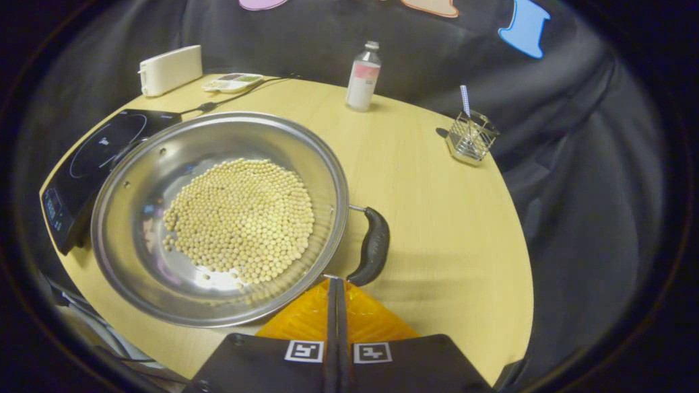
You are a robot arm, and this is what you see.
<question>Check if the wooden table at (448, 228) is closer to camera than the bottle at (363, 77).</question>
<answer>Yes.</answer>
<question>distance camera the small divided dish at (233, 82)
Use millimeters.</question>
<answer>Maybe 466 millimeters.</answer>
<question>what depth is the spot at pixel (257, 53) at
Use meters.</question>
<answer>Around 0.529 meters.</answer>
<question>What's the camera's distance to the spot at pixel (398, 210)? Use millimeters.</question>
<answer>Looks like 282 millimeters.</answer>
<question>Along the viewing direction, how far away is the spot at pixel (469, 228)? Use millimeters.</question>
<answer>Somewhere near 282 millimeters.</answer>
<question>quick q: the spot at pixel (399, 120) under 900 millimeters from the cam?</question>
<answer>Yes.</answer>
